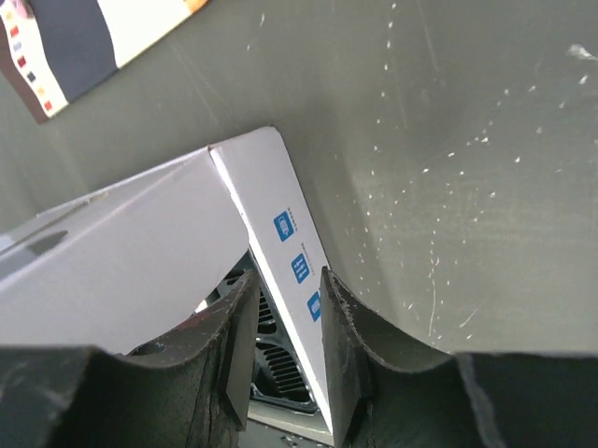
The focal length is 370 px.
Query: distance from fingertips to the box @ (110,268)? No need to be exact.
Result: 3 inches
